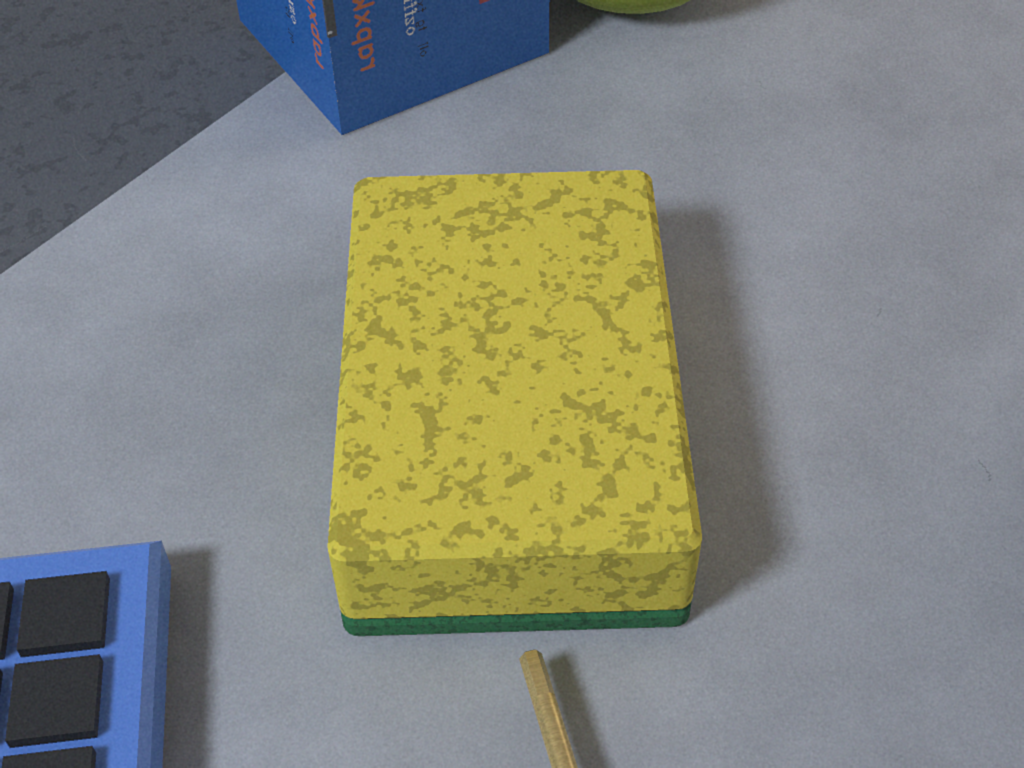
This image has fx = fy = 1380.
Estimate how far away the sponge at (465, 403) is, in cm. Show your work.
Actual size ≈ 7.1 cm
Edges: (338, 407), (682, 398)
Size in pixels = sqrt((682 - 338)^2 + (407 - 398)^2) = 344 px
Distance = focal length * actual size / size in pixels = 1380 * 7.1 / 344 = 28.5 cm
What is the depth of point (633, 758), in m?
0.266
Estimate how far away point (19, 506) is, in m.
0.307
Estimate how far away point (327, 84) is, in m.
0.381
